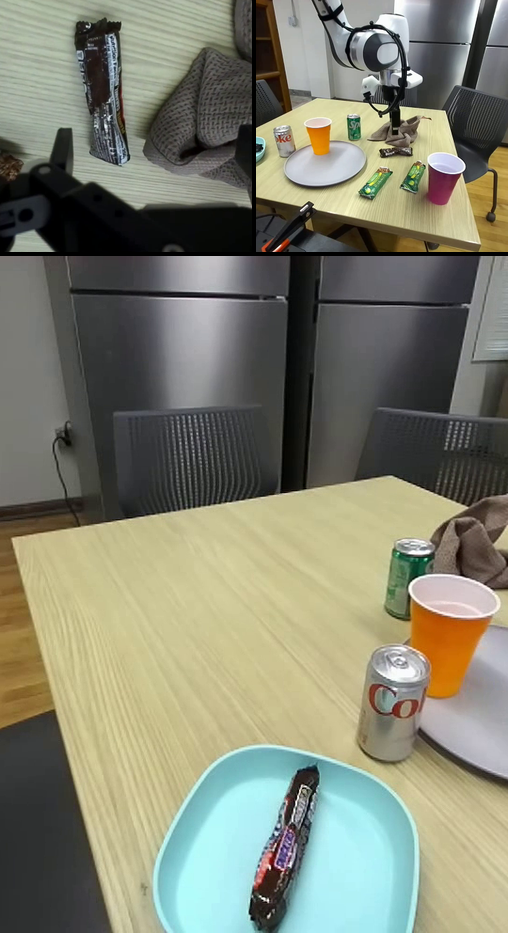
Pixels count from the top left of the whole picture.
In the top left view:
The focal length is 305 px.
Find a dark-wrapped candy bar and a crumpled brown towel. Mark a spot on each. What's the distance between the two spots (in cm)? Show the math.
Dark-wrapped candy bar: at (103, 90), depth ~ 23.4 cm
Crumpled brown towel: at (249, 99), depth ~ 21.9 cm
Gap across the image ~ 10.5 cm
Depth gap = 23.4 - 21.9 = 1.5 cm
Total distance = sqrt(gap across the image**2 + depth gap**2) = sqrt(10.5**2 + 1.5**2) = 10.6 cm
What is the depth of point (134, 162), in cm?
29.8
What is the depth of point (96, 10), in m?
0.235
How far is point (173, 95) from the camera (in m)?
0.266
